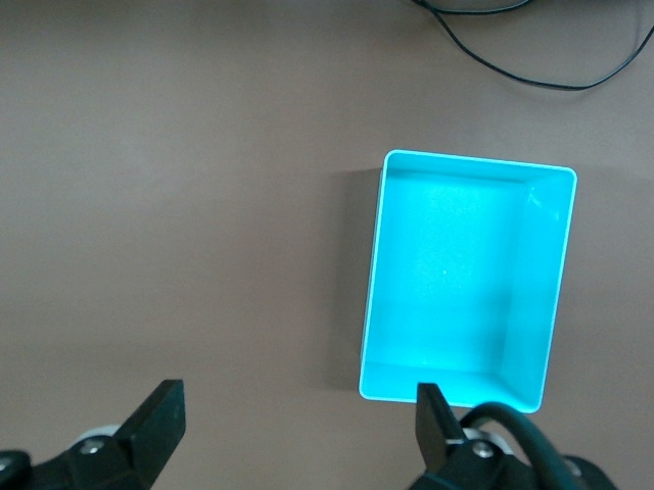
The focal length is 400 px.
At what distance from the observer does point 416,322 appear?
60.2 centimetres

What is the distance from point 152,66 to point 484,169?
0.490 meters

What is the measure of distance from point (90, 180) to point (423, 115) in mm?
500

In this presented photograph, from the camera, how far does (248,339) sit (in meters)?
0.606

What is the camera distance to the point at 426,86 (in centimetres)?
57.0

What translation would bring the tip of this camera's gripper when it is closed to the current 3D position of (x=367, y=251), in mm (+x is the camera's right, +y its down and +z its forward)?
(67, -52, 429)

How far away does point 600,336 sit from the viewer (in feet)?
1.989

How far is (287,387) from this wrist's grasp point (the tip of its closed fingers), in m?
0.480

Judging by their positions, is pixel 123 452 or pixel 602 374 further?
pixel 602 374

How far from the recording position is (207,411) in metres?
0.618

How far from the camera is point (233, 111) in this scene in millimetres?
573

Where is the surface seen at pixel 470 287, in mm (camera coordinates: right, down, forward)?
(213, 62, 597)

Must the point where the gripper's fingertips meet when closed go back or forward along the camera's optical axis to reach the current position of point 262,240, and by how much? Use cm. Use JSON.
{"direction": "forward", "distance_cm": 42.7}

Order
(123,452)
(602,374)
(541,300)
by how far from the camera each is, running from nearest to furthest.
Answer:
1. (123,452)
2. (541,300)
3. (602,374)

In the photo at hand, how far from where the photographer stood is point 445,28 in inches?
22.08

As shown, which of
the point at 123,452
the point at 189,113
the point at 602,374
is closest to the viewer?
the point at 123,452

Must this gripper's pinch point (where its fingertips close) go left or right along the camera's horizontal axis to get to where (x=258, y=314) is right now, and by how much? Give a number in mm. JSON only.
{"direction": "left", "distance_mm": 98}

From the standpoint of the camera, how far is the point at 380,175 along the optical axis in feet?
1.907

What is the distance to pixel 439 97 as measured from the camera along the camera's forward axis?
57.1cm

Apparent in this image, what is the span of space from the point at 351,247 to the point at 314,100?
8.70 inches

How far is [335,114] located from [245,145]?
138 mm

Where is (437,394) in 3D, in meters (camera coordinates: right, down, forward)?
(0.037, 0.051, 0.135)

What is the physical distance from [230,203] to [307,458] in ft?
1.374

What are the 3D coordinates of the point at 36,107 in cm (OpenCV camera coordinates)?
(-42.8, -20.3, 57.2)

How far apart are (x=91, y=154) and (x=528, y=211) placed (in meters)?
0.652
